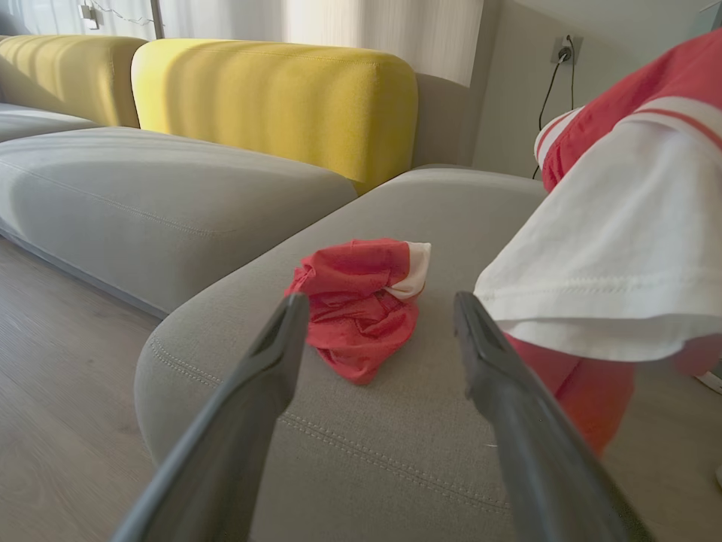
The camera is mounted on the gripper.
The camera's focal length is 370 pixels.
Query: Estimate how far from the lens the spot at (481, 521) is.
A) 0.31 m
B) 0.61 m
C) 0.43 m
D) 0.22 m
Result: A)
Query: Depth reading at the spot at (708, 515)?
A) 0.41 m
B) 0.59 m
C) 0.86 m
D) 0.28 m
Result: B)
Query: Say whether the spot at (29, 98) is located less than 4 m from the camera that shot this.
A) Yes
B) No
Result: A)
